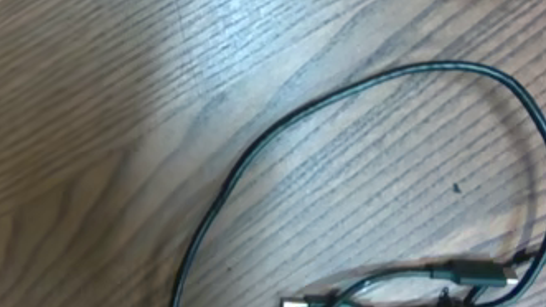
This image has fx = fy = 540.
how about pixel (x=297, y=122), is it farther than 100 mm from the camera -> Yes.
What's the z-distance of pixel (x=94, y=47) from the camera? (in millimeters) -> Around 244 mm.
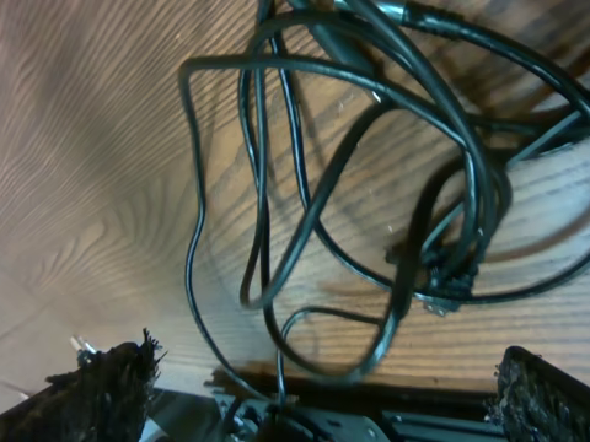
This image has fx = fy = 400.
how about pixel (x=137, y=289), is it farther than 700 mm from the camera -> No.
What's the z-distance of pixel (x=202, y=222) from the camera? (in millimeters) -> Around 274 mm.
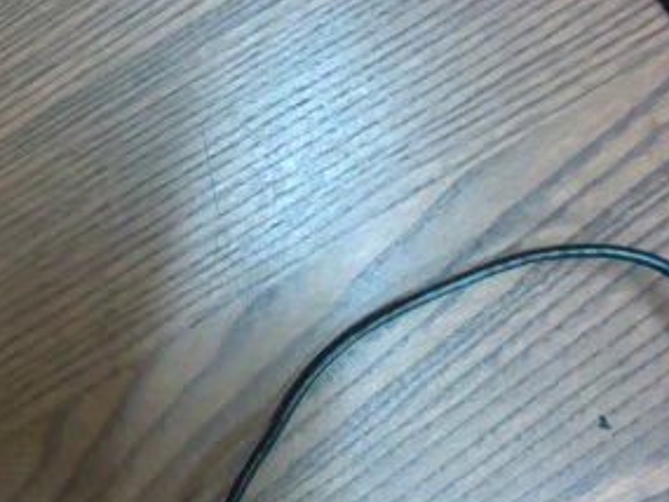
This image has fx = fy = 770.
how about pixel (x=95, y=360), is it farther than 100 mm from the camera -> Yes.
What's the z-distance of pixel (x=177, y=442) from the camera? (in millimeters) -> Around 259 mm.
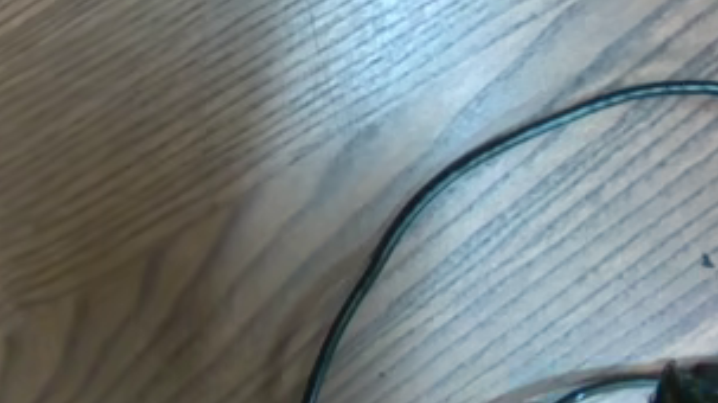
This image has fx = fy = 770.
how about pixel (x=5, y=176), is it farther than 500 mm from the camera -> No.
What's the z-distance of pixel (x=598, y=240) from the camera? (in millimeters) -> Around 276 mm.
